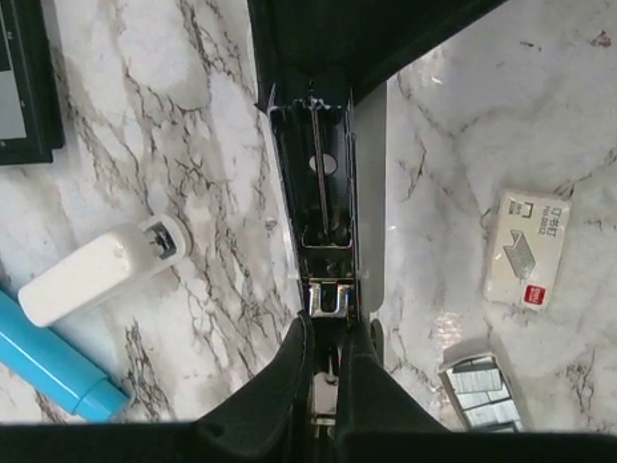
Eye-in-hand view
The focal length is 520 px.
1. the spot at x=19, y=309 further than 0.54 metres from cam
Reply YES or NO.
NO
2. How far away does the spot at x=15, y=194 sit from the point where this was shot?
0.354 metres
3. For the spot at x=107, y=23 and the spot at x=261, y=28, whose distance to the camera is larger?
the spot at x=107, y=23
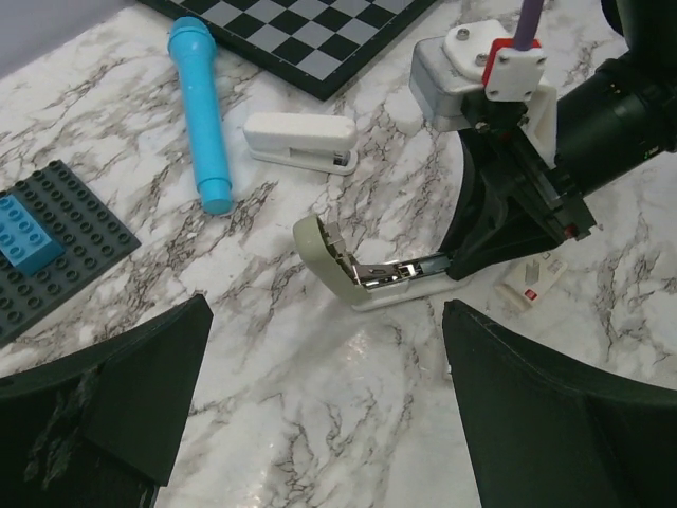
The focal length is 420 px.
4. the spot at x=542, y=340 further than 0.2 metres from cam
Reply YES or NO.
YES
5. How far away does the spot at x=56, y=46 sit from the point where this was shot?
0.473 metres
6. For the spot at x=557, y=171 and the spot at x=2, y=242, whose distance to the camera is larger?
the spot at x=2, y=242
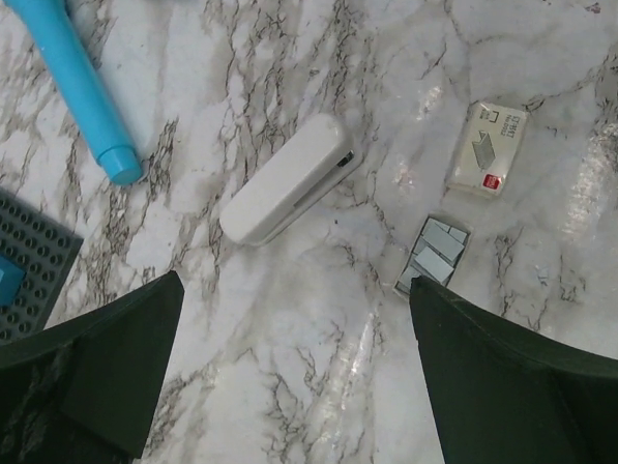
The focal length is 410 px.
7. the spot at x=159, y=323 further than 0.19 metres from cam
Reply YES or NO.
NO
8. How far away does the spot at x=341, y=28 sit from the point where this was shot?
0.299 metres
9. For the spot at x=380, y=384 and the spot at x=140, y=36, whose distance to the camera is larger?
the spot at x=140, y=36
